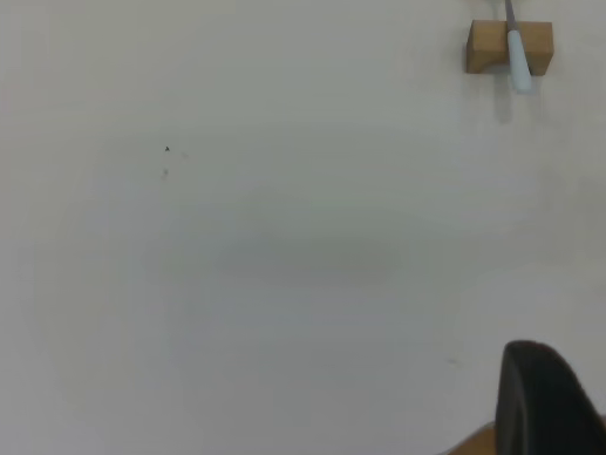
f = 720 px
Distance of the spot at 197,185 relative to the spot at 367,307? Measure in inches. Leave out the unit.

6.3

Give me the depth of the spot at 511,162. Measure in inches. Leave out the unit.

21.2

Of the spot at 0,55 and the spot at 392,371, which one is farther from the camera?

spot at 0,55

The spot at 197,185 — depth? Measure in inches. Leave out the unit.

21.5

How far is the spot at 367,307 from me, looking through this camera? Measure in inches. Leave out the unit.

19.5

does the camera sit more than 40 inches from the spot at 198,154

no

